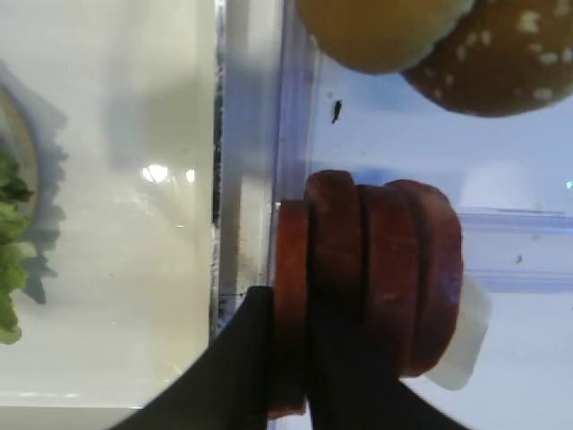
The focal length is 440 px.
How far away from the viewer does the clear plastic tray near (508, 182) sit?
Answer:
It's about 0.174 meters away.
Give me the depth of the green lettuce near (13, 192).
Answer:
Depth: 0.134 meters.
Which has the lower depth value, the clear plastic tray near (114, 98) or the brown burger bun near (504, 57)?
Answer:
The brown burger bun, I think.
